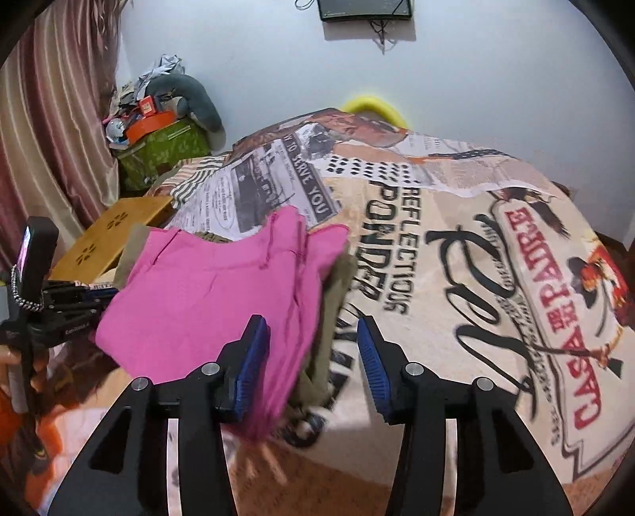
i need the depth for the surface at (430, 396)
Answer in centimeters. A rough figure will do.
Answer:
6 centimeters.
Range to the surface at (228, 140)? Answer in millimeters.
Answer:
The depth is 1305 millimeters.
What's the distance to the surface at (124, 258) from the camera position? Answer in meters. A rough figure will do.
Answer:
That's 0.27 meters.
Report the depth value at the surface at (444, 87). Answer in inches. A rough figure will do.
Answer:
Depth: 29 inches.
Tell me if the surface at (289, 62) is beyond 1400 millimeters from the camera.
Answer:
no
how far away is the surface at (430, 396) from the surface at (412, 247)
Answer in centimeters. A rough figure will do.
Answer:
They're about 20 centimeters apart.
